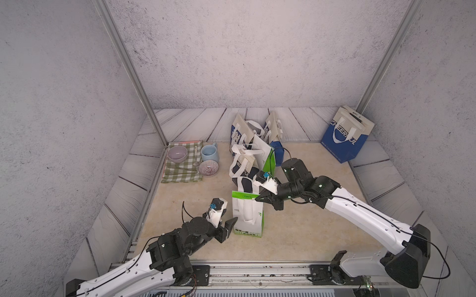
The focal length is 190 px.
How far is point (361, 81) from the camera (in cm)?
95.7
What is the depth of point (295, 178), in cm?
57.8
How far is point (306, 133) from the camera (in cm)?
123.0
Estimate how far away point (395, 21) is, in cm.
76.8
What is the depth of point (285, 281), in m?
0.736
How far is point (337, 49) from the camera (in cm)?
84.7
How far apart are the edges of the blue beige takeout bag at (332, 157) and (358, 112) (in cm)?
29.0
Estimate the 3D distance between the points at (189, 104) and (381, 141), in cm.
102.7
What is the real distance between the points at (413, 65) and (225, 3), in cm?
78.2
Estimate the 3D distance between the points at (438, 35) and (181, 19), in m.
0.946
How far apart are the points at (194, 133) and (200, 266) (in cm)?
76.1
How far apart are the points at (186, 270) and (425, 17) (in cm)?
125.7
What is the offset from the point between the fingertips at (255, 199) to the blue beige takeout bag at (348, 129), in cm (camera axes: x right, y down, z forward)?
51.5, -30.5, 29.5
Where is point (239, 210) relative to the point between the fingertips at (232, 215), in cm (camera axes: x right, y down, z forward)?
2.7, -1.7, 0.0
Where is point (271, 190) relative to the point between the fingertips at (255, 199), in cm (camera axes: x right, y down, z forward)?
5.0, -4.9, -8.0
